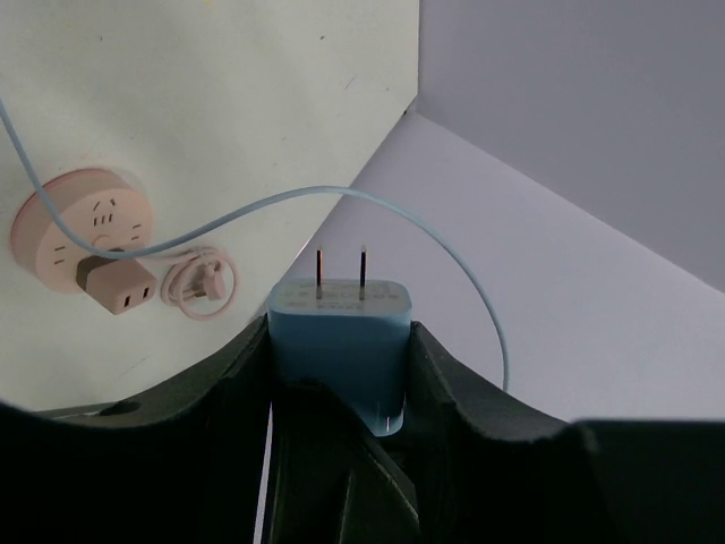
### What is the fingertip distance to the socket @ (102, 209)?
27.6 centimeters.

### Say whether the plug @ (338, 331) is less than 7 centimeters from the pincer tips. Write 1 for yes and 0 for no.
1

